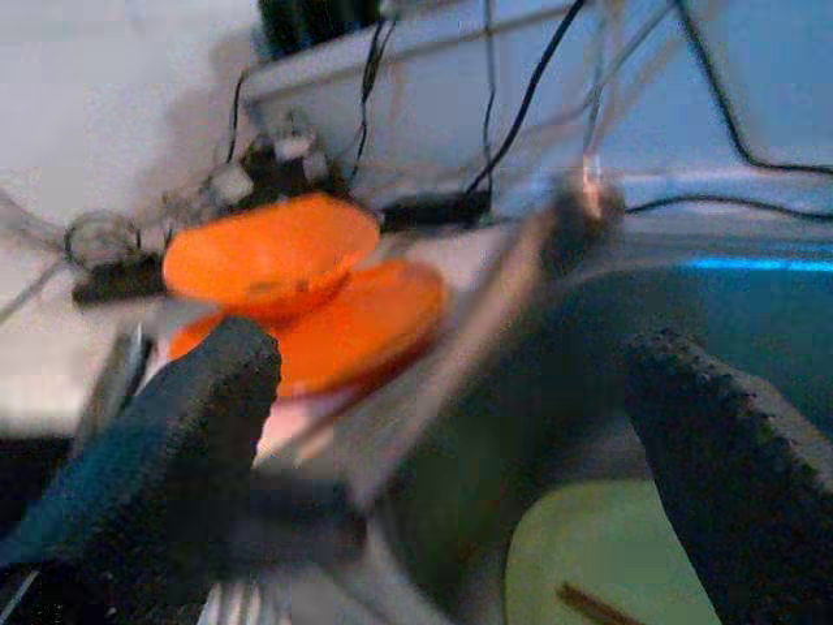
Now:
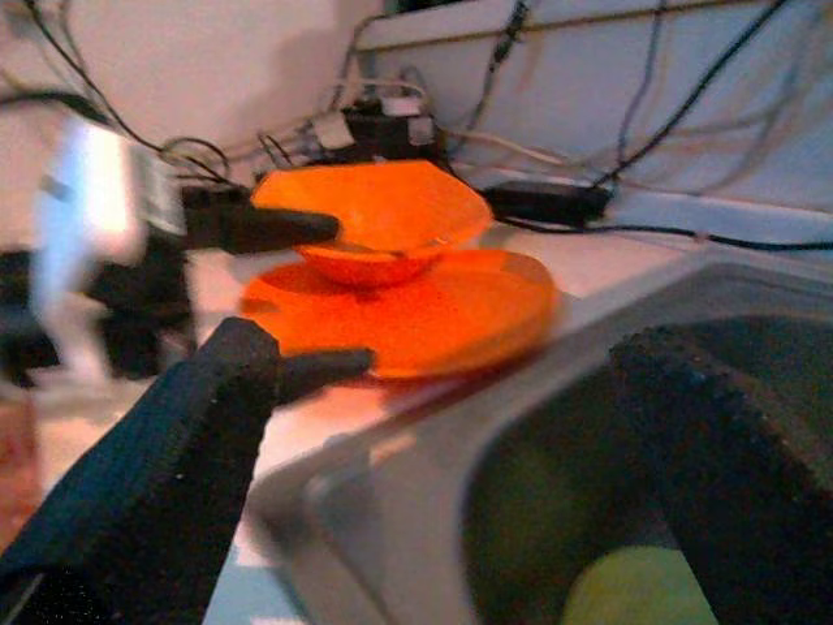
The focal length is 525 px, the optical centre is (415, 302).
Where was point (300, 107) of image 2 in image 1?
[198, 165]
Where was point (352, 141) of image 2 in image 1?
[253, 187]
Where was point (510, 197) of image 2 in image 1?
[406, 211]
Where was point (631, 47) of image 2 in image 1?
[474, 64]
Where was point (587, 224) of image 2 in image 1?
[477, 222]
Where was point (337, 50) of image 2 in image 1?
[224, 105]
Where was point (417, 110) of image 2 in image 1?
[308, 147]
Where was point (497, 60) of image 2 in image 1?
[367, 92]
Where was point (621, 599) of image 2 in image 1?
[553, 534]
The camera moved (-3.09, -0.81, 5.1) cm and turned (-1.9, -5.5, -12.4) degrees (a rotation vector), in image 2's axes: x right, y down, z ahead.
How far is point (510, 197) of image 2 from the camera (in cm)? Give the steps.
Match in image 1: (406, 211)
Lens distortion: small
Corrected for the turn = (406, 211) rotated by (1.9, 5.5, 12.4) degrees = (478, 198)
Parallax in x = 478 − 510 = -32 px
Pixels from centre = 478 − 415 = 63 px
Depth = (focal length × move right − pixels from centre × move ahead) ÷ parallax = (525 × (-3.09) − 63 × 5.1) ÷ (-32) = (-1622.25 − 321.3) ÷ (-32) = -1943.55 ÷ (-32) = 60.7 cm
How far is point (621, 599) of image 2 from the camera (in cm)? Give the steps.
Match in image 1: (553, 534)
Lens distortion: small
Corrected for the turn = (553, 534) rotated by (1.9, 5.5, 12.4) degrees = (553, 549)
Parallax in x = 553 − 621 = -68 px
Pixels from centre = 553 − 415 = 138 px
Depth = (focal length × move right − pixels from centre × move ahead) ÷ parallax = (525 × (-3.09) − 138 × 5.1) ÷ (-68) = (-1622.25 − 703.8) ÷ (-68) = -2326.05 ÷ (-68) = 34.2 cm
